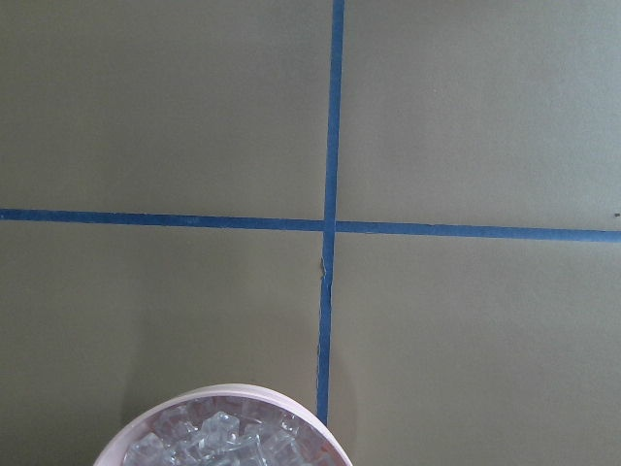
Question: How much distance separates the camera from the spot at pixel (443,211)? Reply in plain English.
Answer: 16.0 inches, roughly.

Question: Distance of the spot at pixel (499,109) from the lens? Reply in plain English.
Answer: I'd estimate 16.0 inches.

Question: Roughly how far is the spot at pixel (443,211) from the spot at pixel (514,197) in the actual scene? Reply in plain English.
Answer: About 2.6 inches, straight-line.

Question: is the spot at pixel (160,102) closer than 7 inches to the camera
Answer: no

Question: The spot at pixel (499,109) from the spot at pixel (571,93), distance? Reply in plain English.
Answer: That's roughly 2.7 inches.

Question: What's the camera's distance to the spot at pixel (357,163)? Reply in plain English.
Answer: Its depth is about 15.9 inches.

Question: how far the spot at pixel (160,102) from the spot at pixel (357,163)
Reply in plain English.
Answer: ~7.3 inches

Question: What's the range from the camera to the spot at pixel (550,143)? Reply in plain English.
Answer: Maybe 16.1 inches.

